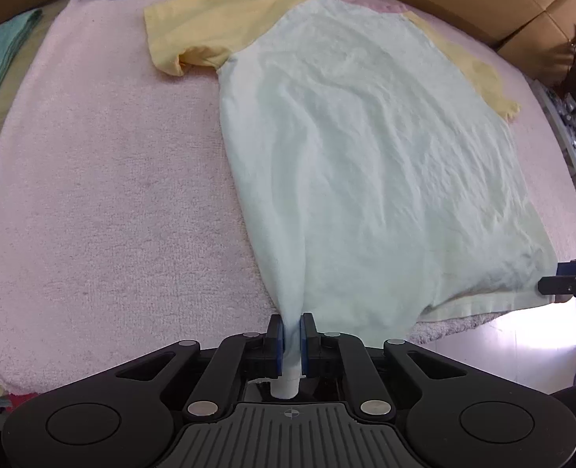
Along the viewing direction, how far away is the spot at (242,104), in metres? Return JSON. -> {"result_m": 0.222}
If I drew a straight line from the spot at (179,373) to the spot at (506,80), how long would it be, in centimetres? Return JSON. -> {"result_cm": 59.1}
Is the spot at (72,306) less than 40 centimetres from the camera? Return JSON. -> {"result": true}
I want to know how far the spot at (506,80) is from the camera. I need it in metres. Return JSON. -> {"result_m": 0.353}
